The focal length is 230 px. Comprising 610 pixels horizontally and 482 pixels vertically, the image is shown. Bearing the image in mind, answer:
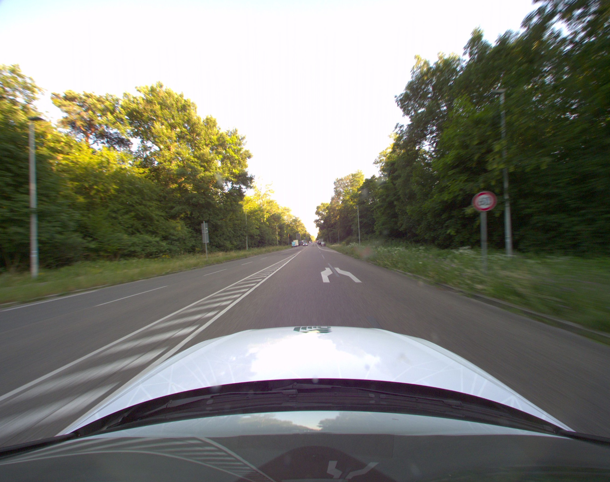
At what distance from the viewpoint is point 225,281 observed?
33.0 feet

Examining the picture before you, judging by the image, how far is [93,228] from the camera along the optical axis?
63.7 ft

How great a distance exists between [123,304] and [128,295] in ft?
6.94

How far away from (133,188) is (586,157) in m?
33.4

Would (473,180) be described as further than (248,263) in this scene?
No

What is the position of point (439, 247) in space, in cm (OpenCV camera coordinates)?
(1118, 65, 1953)

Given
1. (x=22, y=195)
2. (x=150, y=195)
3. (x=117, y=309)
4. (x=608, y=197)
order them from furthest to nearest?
(x=150, y=195), (x=22, y=195), (x=608, y=197), (x=117, y=309)

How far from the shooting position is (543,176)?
10673 millimetres

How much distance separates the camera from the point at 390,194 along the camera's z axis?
28.0 metres

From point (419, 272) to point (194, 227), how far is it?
2863 centimetres

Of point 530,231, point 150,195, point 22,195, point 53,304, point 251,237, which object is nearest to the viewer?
point 53,304

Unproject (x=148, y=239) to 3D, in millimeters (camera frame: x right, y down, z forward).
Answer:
(-14568, -14, 20722)

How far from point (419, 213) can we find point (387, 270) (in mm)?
9242

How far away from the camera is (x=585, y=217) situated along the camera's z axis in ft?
29.3

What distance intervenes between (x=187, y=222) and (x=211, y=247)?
18.1 feet

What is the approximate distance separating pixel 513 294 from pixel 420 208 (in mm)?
14973

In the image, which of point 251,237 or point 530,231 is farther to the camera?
point 251,237

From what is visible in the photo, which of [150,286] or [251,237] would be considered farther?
[251,237]

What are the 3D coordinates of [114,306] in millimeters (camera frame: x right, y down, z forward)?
(-5604, 1894, 6549)

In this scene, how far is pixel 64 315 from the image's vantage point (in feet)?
19.6

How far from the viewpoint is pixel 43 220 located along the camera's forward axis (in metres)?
13.4

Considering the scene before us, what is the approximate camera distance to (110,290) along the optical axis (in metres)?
10.0

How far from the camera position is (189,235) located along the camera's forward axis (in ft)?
95.7
